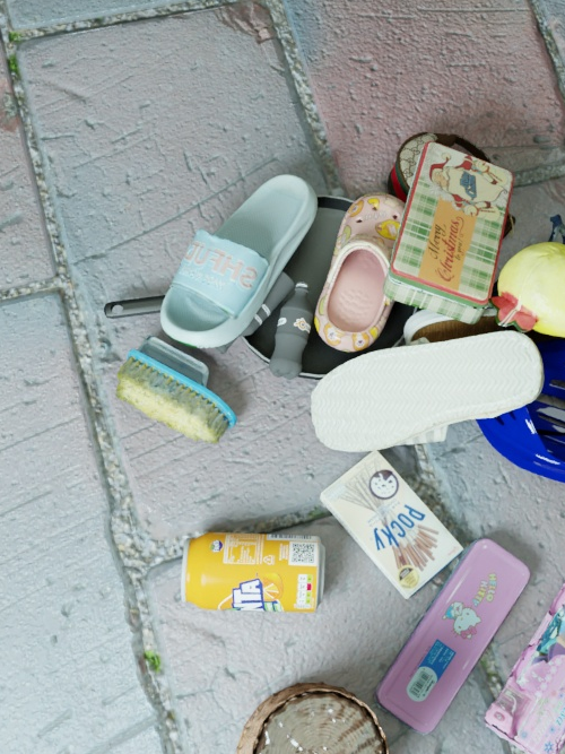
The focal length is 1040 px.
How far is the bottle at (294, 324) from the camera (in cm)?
114.8
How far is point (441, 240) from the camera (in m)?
1.121
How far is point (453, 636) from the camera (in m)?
1.092
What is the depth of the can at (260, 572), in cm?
107.8
